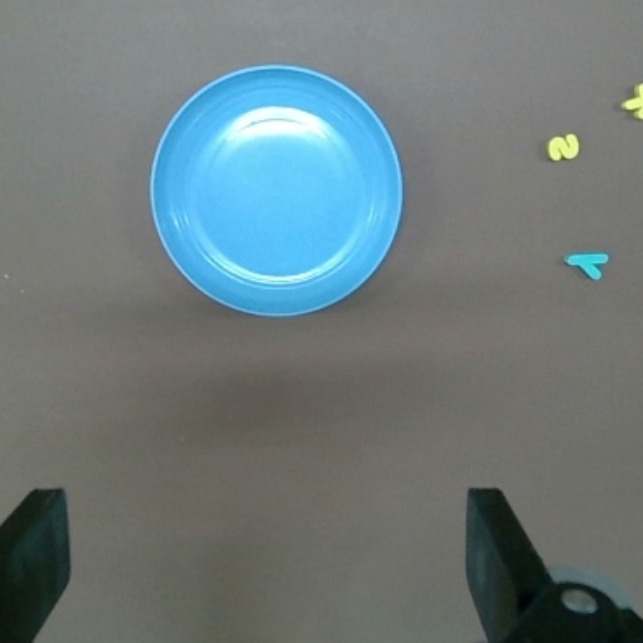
Operator: Estimate the distance from the fingertips to the blue plate located at [276, 189]. [mm] No need to be exact. Return JSON.
Robot: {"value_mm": 400}
